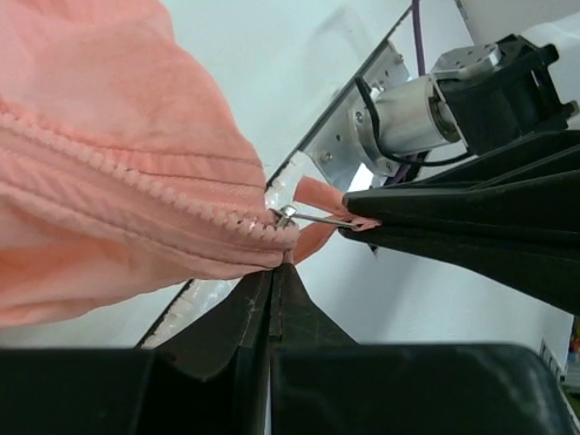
The additional distance from the camera to point (x=206, y=40), beyond the zipper @ (x=112, y=162), is 21cm.
Of point (x=238, y=28) and point (x=45, y=160), the shallower in depth is point (x=45, y=160).
Looking at point (x=230, y=58) and point (x=551, y=217), the one further back is point (x=230, y=58).
Of point (x=474, y=113) and point (x=567, y=178), the camera is farther from point (x=474, y=113).
A straight line from point (x=551, y=217) to the zipper @ (x=112, y=162) would be 12cm long.
The distance of point (x=474, y=113) from point (x=238, y=28) is about 19cm.
